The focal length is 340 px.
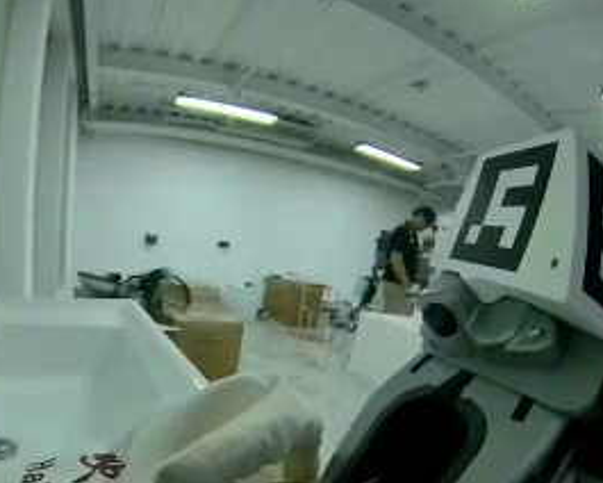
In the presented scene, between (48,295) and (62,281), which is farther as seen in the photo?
(62,281)

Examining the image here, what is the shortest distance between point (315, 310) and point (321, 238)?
138.3 cm

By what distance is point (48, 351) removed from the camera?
1.856 ft

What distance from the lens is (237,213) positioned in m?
5.304

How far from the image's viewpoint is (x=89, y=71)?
3.157 meters

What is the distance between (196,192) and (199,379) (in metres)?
4.903

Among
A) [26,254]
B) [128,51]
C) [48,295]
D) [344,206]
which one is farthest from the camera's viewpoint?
[344,206]

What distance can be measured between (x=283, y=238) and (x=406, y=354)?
296.6cm

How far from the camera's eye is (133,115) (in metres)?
4.421

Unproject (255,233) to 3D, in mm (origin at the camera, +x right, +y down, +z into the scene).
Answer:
(-673, -131, 5428)

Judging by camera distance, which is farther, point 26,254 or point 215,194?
point 215,194

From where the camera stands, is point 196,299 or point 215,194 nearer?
point 196,299

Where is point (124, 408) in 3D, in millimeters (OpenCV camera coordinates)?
(-274, 268, 461)

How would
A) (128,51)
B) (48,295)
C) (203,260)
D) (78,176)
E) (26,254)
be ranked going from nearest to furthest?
(26,254) → (48,295) → (128,51) → (78,176) → (203,260)

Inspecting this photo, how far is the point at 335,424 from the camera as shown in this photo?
2.274 meters

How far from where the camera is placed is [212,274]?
5.117m

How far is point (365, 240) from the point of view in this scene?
6.289 meters

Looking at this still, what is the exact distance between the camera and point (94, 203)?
4278 millimetres

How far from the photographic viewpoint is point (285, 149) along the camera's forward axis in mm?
5429

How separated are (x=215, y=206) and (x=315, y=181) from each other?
1707mm

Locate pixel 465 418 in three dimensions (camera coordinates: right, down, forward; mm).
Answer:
(80, 73, 152)

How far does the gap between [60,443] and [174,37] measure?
3728 mm

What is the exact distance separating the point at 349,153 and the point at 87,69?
395.1 cm
